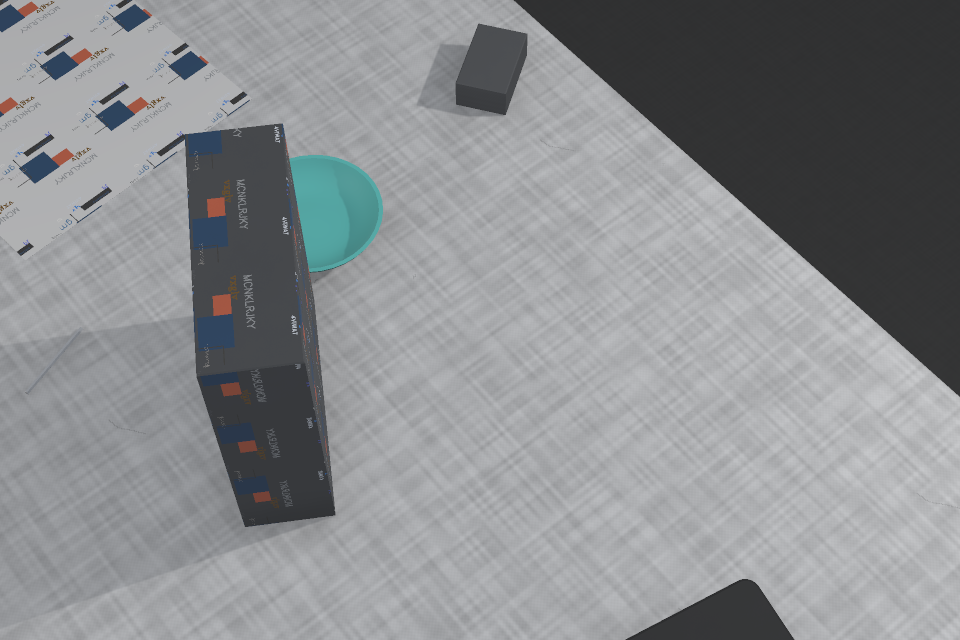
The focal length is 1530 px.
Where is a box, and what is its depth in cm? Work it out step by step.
Pixel: (491, 69)
Edges: (477, 108), (505, 29)
Apparent span = √((505 − 477)² + (108 − 29)²) = 84 px
True span ≈ 6.6 cm
Depth = focal length × true span / apparent span = 1530 × 6.6 / 84 = 120.2 cm
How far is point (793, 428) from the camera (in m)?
1.007
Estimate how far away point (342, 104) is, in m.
1.156
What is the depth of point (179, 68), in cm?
117.6
